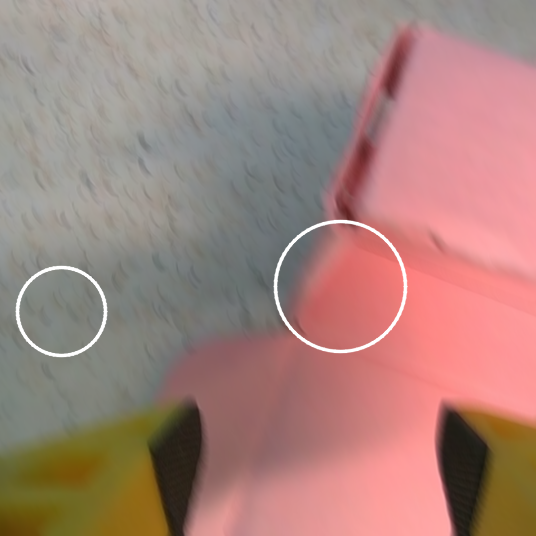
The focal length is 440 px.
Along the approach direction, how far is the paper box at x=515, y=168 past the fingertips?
0.2 inches.
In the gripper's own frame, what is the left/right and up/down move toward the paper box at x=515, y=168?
Right: 1.3 inches, up: 2.1 inches.
